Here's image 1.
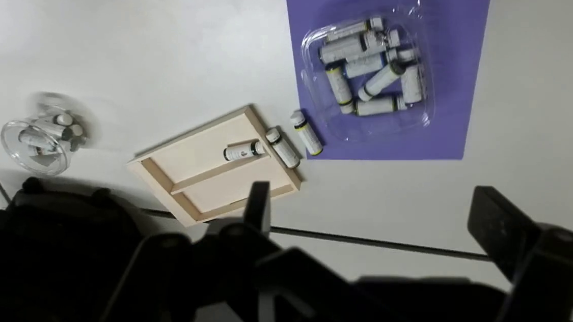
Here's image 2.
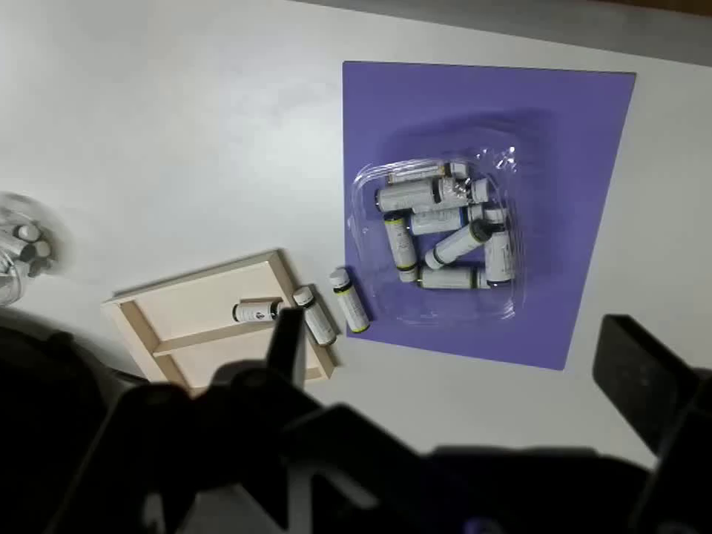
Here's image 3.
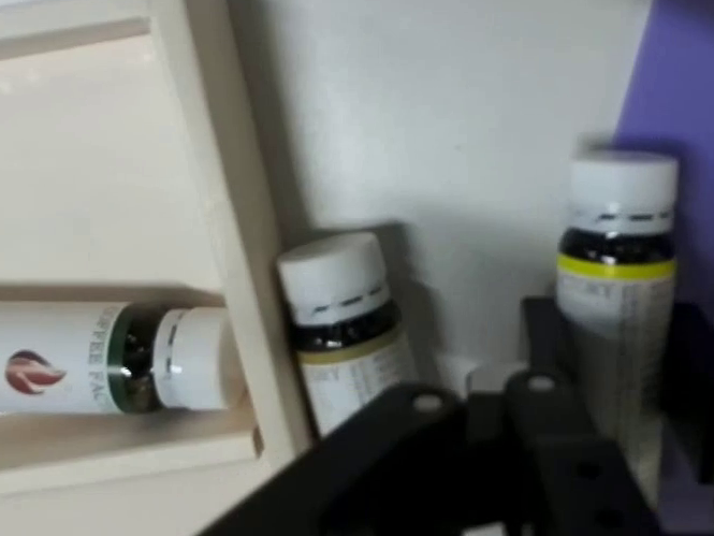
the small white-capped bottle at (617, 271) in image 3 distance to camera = 15 centimeters
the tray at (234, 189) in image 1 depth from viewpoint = 74 centimeters
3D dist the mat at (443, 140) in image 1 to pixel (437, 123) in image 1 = 4 centimeters
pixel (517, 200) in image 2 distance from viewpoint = 55 centimeters
